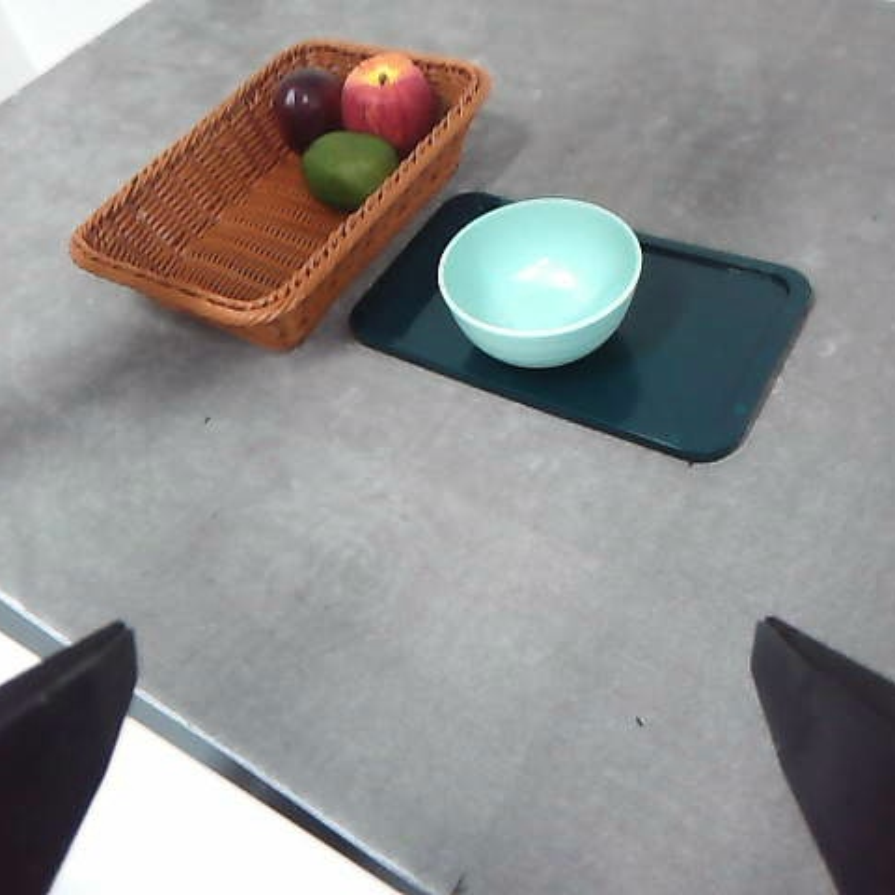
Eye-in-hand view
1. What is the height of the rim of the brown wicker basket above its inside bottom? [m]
0.05
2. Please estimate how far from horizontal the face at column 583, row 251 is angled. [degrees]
59
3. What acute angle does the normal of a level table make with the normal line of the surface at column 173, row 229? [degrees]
72
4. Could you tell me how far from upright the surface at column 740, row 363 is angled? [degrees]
87
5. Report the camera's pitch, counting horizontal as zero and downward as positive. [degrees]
52
